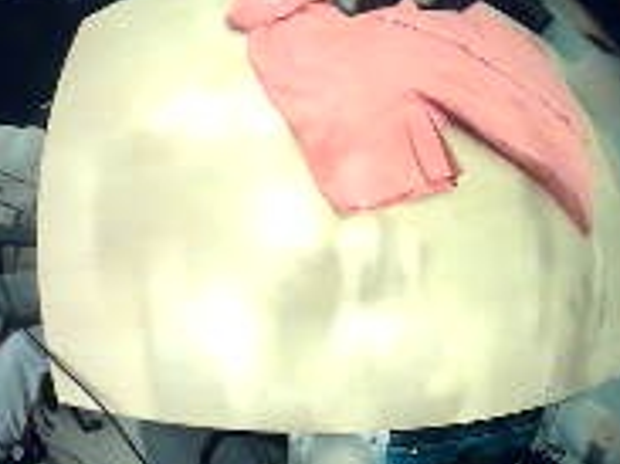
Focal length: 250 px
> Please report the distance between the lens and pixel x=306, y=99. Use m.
~0.269 m
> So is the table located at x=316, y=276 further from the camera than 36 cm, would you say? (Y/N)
N
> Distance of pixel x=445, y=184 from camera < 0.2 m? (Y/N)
N
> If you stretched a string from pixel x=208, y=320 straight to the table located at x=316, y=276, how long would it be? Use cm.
~12.5 cm
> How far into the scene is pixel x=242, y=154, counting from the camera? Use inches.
~10.9 in
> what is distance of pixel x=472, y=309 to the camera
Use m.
~0.265 m
